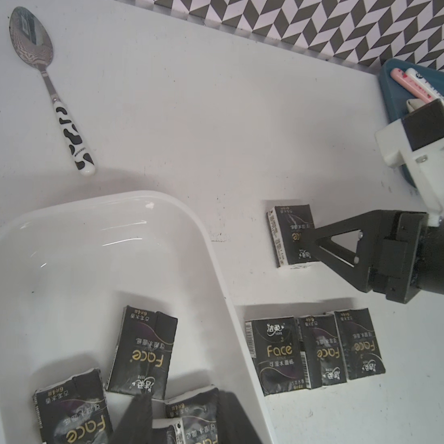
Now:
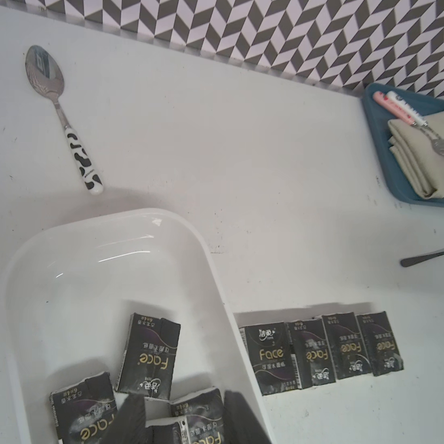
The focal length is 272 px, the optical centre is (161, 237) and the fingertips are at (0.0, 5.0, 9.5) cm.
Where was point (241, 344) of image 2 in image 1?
[243, 341]
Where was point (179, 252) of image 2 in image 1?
[177, 240]
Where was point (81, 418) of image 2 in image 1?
[67, 420]
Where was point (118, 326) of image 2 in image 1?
[110, 319]
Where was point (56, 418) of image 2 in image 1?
[40, 419]
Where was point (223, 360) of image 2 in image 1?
[222, 357]
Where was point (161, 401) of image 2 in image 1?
[155, 401]
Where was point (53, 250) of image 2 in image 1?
[37, 236]
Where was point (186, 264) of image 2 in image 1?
[184, 252]
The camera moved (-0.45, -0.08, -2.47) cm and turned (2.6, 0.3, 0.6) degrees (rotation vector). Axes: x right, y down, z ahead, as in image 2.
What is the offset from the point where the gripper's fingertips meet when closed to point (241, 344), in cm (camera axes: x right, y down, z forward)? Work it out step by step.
Match in image 1: (243, 341)
Lens distortion: small, but non-square pixels can throw off triangulation
Depth by eye ≈ 22.6 cm
Right of the camera ≈ 6.6 cm
Down from the camera ≈ 8.3 cm
From the fingertips = (right, down, depth) - fingertips = (6.6, 8.3, 22.6) - (0.0, 5.0, 9.5) = (6.6, 3.3, 13.1) cm
Between the fingers? no
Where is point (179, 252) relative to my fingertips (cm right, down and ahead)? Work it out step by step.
Match in image 1: (177, 240)
Lens distortion: small
With the camera's turn undone = (177, 240) rotated by (-2.6, -0.3, -0.6) degrees = (176, 252)
Shift in x = 176 - 179 = -3 px, too small to triangulate
Depth by eye ≈ 28.0 cm
Right of the camera ≈ 1.9 cm
Down from the camera ≈ 1.4 cm
From the fingertips = (right, down, depth) - fingertips = (1.9, 1.4, 28.0) - (0.0, 5.0, 9.5) = (1.9, -3.6, 18.5) cm
Between the fingers? no
